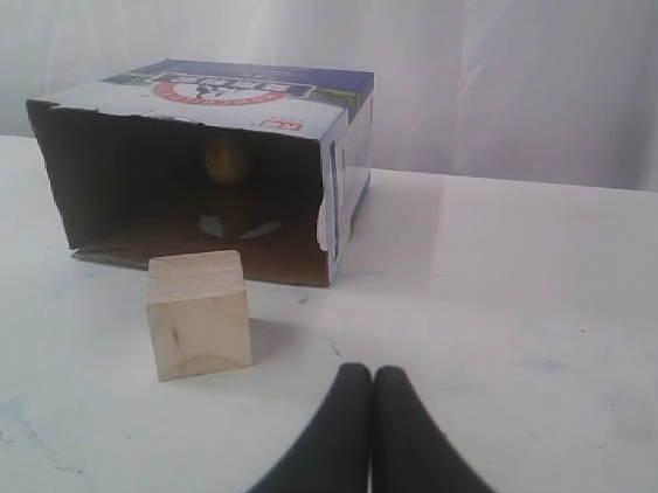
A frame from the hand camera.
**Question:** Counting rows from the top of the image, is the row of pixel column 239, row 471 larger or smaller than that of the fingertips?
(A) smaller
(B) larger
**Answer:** B

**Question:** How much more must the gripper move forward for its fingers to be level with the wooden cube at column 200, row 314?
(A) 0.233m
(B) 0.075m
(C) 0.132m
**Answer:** A

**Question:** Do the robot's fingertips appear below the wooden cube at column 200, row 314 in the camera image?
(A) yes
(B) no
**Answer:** A

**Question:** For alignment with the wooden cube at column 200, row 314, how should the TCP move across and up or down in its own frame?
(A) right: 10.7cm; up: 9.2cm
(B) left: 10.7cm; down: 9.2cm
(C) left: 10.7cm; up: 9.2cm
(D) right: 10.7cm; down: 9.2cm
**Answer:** B

